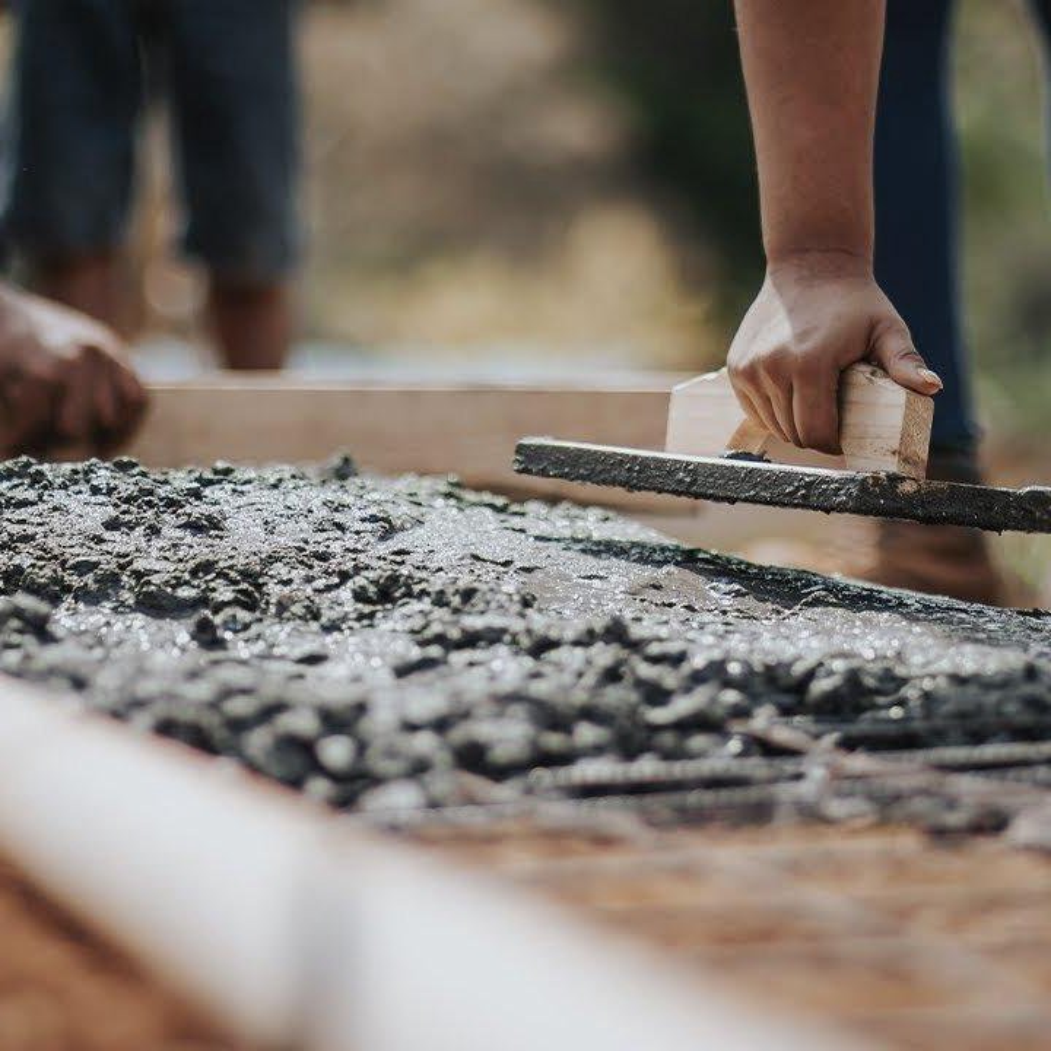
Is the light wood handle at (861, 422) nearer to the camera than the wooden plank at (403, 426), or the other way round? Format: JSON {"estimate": "light wood handle"}
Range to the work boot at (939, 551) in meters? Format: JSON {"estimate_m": 1.73}
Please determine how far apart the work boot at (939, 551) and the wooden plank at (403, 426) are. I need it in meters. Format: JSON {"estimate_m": 0.44}
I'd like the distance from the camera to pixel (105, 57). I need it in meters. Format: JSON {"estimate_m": 2.24}
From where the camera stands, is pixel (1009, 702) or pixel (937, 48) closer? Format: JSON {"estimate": "pixel (1009, 702)"}
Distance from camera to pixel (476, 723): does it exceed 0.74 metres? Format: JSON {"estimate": true}
